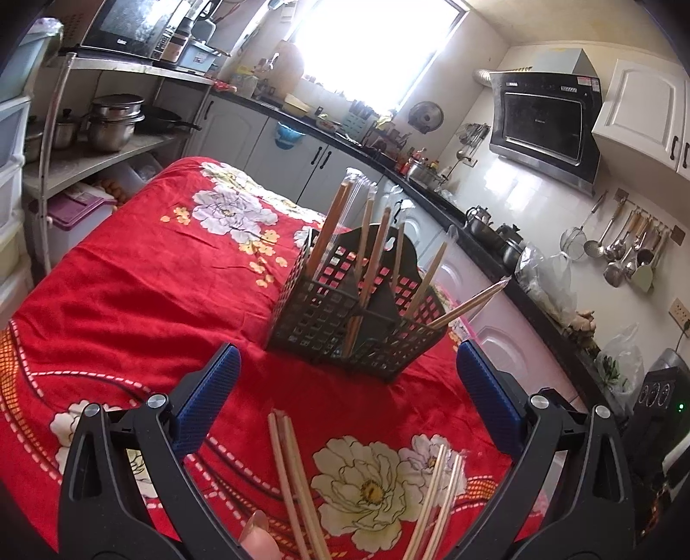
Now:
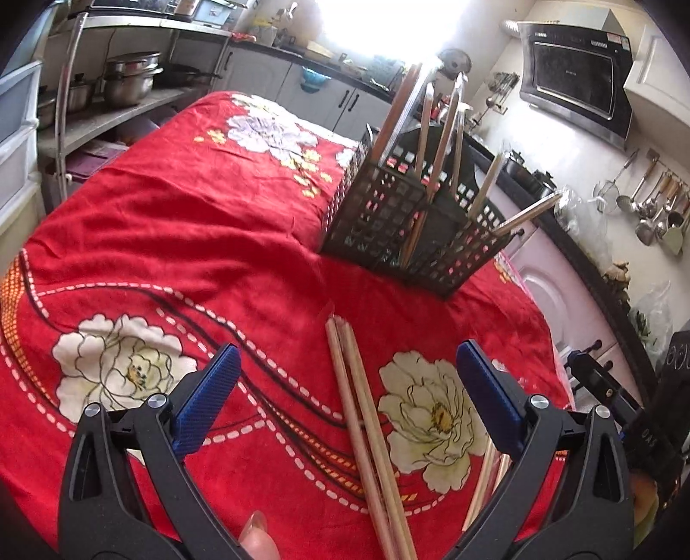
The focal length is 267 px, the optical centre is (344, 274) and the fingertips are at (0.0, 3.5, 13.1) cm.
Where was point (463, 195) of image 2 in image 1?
[406, 287]
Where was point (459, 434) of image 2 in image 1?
[390, 505]
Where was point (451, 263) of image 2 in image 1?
[390, 354]
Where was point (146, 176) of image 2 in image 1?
[115, 266]
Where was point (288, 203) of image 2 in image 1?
[241, 296]
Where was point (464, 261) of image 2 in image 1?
[402, 353]
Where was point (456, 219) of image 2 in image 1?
[391, 320]
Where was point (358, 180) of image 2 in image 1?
[295, 291]
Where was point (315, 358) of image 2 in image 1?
[258, 445]
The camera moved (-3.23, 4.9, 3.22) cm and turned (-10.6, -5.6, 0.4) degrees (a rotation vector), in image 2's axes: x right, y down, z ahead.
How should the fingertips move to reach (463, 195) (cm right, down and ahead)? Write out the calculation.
Same point in image 1: (406, 287)
Lens distortion: too large to triangulate
Depth ≈ 28.6 cm
Right of the camera ≈ 14.3 cm
Down from the camera ≈ -9.4 cm
From the fingertips = (right, down, depth) - fingertips = (14.3, -9.4, 28.6) - (0.0, 3.5, 13.1) = (14.3, -12.9, 15.5) cm
Between the fingers? no
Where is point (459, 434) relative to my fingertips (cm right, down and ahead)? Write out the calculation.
Same point in image 1: (390, 505)
Lens distortion: too large to triangulate
Depth ≈ 18.0 cm
Right of the camera ≈ 9.8 cm
Down from the camera ≈ 13.5 cm
From the fingertips = (right, down, depth) - fingertips = (9.8, 13.5, 18.0) - (0.0, 3.5, 13.1) = (9.8, 10.0, 4.9) cm
Between the fingers? no
